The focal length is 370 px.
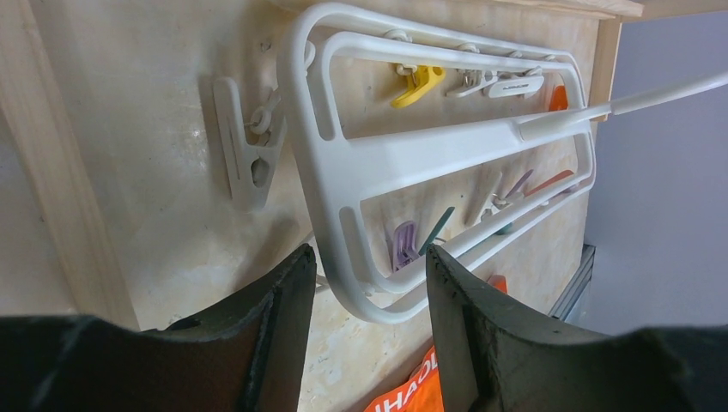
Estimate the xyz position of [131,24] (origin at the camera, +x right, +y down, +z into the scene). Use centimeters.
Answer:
(-7.9, -6.0, 12.2)

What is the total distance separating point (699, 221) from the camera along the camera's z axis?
60.4cm

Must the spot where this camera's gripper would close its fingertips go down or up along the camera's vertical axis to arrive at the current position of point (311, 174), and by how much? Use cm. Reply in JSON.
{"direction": "up", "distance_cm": 3.1}

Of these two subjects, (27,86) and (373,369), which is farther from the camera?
(373,369)

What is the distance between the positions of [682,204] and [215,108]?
74.2cm

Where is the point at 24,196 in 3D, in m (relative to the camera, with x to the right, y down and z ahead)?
(-0.105, -0.003, 0.111)

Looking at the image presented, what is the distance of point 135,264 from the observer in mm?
137

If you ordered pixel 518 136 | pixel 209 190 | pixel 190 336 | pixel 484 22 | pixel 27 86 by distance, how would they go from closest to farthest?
pixel 190 336, pixel 27 86, pixel 209 190, pixel 518 136, pixel 484 22

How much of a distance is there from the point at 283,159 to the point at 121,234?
7.2 cm

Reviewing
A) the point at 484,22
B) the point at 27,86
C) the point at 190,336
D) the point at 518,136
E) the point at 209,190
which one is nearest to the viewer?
the point at 190,336

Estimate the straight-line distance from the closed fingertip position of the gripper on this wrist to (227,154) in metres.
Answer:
0.072

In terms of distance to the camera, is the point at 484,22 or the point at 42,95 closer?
the point at 42,95

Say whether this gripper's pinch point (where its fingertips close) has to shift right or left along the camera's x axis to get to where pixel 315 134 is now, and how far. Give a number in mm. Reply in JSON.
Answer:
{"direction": "left", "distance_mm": 20}

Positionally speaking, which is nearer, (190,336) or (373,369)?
(190,336)

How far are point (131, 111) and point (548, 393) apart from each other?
0.144m

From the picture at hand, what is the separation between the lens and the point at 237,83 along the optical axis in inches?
5.97

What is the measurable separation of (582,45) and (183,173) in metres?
0.487

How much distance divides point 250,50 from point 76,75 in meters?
0.062

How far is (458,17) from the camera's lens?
25.2cm

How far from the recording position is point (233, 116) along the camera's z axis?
0.150 metres

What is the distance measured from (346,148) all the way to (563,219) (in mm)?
493

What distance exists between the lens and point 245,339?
67 mm

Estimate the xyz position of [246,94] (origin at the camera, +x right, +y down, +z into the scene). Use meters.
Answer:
(-0.052, -0.047, 0.156)

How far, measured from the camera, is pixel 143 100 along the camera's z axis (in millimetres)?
129

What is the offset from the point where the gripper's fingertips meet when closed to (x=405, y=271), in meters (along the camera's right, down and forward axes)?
(0.017, 0.011, 0.025)

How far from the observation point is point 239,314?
0.080 meters

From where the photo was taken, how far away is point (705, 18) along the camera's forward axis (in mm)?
506
